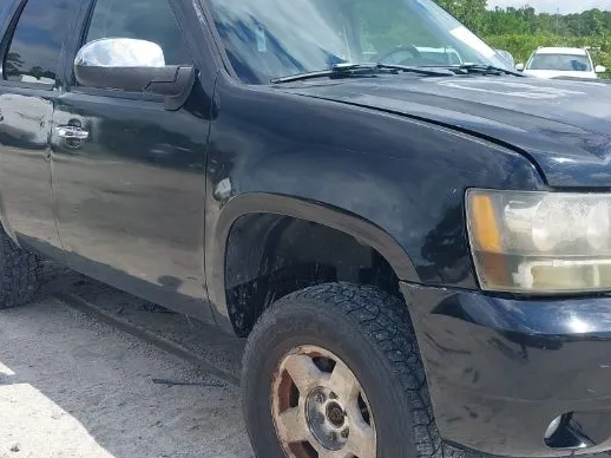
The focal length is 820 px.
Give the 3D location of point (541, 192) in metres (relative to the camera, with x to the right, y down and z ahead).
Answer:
(0.61, -0.09, 2.08)

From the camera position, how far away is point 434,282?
2174 millimetres

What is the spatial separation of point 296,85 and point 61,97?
144cm

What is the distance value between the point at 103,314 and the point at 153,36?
2.12 m

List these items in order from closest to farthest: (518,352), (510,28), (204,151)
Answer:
(518,352) < (204,151) < (510,28)

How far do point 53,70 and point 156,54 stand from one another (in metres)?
1.19

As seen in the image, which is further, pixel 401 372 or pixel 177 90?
pixel 177 90

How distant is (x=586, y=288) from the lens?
2.09 m

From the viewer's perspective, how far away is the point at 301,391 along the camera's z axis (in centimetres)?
263

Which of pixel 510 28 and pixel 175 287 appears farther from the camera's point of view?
pixel 510 28

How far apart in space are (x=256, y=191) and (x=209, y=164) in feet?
1.01

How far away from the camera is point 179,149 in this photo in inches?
120

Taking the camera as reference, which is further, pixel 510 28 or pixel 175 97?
pixel 510 28

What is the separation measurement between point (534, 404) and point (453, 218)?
0.52 meters

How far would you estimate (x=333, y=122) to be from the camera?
249cm

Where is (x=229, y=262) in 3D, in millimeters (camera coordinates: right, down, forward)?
(-267, 118, 2923)

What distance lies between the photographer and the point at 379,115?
95.0 inches

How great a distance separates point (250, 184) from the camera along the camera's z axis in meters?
2.71

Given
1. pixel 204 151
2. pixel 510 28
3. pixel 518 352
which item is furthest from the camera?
pixel 510 28

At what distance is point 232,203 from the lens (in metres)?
2.78

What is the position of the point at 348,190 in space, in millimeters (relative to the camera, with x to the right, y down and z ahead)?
(125, -111, 2368)

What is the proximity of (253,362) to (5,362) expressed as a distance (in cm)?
198

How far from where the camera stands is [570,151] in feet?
6.99
